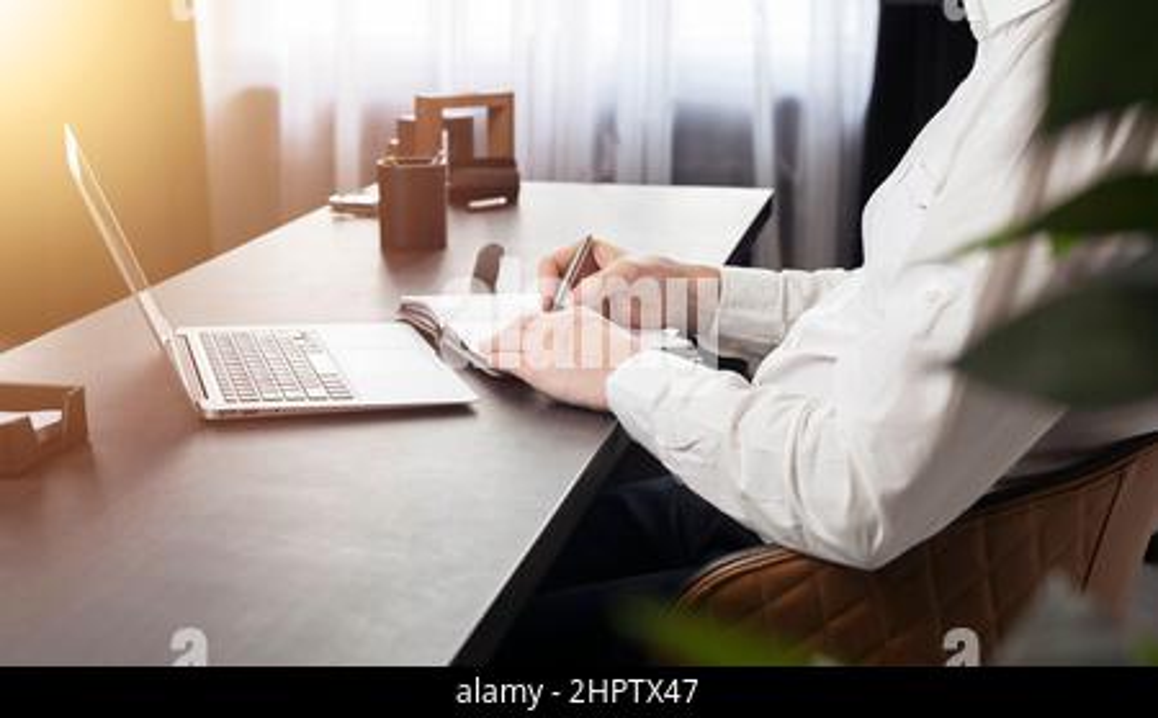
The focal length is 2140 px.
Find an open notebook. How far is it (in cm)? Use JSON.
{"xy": [487, 322], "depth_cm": 190.7}
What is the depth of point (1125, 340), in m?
0.840
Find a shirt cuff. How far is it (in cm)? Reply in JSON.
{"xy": [744, 315], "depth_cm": 206.4}
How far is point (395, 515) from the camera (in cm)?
150.9
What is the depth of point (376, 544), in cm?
146.2
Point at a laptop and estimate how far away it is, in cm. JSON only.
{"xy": [276, 348], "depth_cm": 183.9}
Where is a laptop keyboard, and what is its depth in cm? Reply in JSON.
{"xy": [274, 369], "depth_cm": 177.5}
